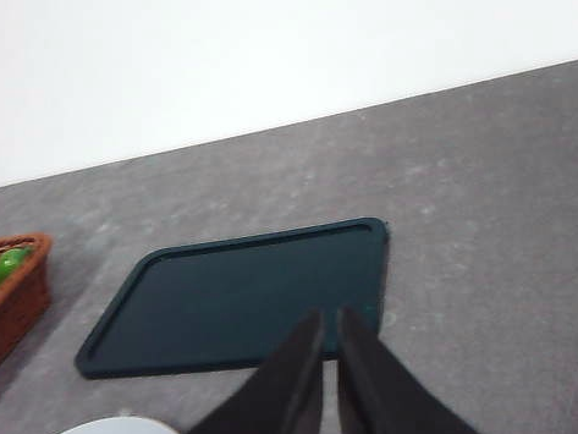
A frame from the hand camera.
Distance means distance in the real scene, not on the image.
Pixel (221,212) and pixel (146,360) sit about 0.22 meters from each other.
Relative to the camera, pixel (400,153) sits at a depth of 0.62 meters.
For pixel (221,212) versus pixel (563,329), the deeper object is pixel (221,212).
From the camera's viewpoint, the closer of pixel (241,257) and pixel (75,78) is pixel (241,257).
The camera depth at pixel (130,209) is 0.74 meters.
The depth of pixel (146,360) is 0.47 meters.
